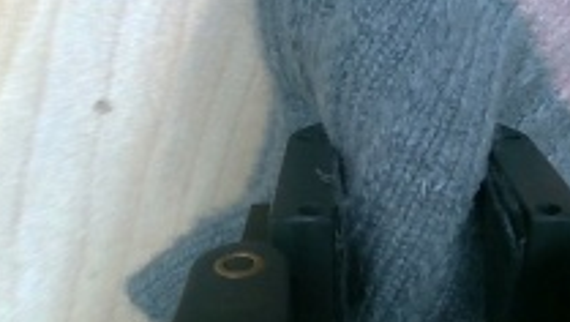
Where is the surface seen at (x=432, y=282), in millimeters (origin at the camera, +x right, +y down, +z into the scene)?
(23, 19, 88)

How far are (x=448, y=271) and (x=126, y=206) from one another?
0.292 feet

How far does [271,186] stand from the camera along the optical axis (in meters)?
0.146

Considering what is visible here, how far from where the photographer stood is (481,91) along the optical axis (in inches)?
3.41

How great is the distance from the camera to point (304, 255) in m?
0.077

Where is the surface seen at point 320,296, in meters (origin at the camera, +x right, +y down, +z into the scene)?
(0.005, 0.018, 0.077)

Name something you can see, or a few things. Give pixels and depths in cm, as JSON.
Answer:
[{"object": "knitted glove", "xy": [396, 75], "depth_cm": 8.6}]

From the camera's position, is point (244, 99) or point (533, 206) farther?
point (244, 99)

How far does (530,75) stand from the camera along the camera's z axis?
95 mm

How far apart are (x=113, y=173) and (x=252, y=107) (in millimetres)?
38

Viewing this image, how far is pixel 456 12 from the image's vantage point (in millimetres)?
86

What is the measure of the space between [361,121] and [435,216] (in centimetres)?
1.8

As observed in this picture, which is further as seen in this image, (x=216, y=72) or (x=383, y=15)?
(x=216, y=72)

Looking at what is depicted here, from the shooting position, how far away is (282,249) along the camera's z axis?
7.7cm

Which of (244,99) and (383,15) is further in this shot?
(244,99)

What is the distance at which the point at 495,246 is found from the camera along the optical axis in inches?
3.27

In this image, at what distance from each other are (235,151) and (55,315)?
5.9 cm

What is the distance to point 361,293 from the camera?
0.297 ft
